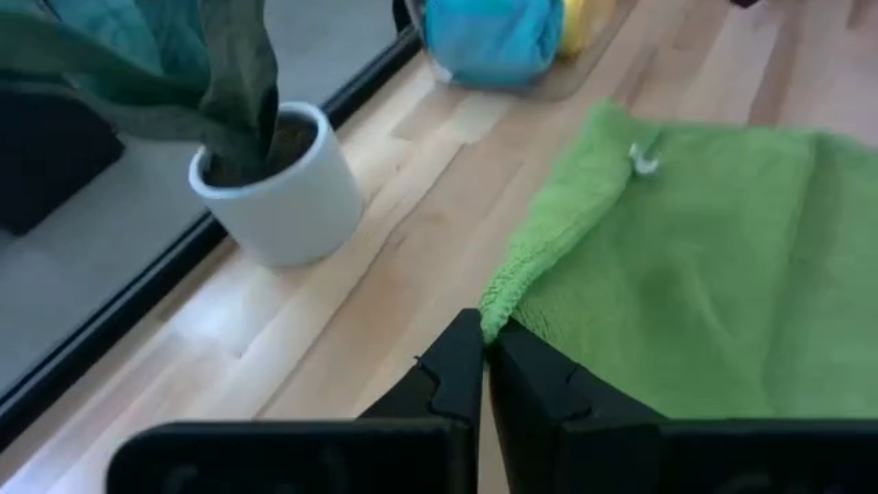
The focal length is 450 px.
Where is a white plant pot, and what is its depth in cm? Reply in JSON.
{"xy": [291, 214], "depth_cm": 28.6}
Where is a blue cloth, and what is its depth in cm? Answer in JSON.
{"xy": [491, 36], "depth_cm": 36.2}
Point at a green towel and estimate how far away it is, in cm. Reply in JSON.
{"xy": [687, 273], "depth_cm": 24.6}
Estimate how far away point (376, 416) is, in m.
0.059
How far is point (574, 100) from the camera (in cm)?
37.4
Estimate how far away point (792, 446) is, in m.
0.035
